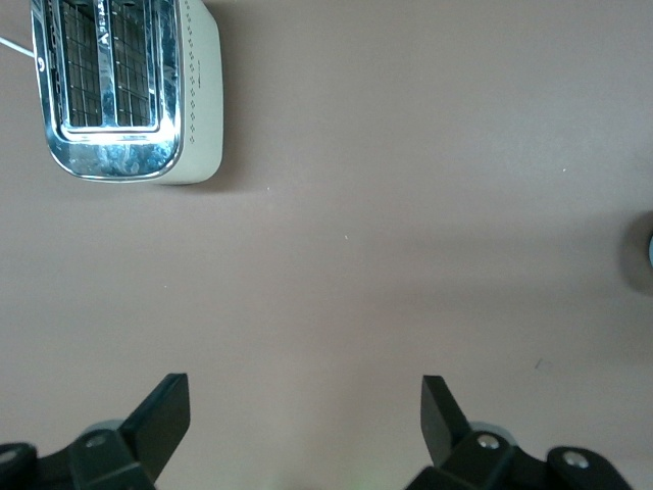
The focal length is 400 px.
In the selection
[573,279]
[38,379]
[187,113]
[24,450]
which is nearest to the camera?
[24,450]

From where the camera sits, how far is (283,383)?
647mm

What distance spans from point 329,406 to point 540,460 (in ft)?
1.927

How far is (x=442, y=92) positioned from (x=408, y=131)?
73 mm

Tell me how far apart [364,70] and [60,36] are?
1.231ft

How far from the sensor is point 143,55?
1.581 feet

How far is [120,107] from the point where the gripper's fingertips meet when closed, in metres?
0.418

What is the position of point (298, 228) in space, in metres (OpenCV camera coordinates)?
(-0.048, -0.033, 0.610)

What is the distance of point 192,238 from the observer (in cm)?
61.6

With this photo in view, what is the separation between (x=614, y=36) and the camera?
0.563 metres

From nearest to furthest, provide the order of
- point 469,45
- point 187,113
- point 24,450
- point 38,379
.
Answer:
point 24,450, point 187,113, point 469,45, point 38,379

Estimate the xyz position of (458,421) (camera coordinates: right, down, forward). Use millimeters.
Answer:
(38, 51, 117)

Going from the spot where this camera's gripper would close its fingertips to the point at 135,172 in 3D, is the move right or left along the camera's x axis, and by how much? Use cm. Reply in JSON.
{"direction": "left", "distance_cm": 20.2}

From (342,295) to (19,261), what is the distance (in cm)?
51.8

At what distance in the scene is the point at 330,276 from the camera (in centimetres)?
62.0

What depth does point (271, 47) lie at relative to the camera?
57.4 centimetres

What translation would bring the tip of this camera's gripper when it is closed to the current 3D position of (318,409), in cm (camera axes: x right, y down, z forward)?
(-0.8, 20.3, 48.8)

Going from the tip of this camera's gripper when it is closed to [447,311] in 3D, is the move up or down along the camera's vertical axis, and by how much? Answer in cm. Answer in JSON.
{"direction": "down", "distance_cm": 3.6}

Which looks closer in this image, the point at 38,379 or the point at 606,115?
the point at 606,115

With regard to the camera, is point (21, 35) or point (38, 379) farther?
point (38, 379)

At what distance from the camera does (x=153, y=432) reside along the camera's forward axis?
4.85 inches

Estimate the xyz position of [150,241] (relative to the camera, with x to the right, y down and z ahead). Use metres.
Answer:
(-0.281, -0.013, 0.618)

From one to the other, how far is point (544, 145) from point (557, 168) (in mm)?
41

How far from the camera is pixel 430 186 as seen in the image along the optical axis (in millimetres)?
597

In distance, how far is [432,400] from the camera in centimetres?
13.3

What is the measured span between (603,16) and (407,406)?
0.652m

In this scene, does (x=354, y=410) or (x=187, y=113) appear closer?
(x=187, y=113)
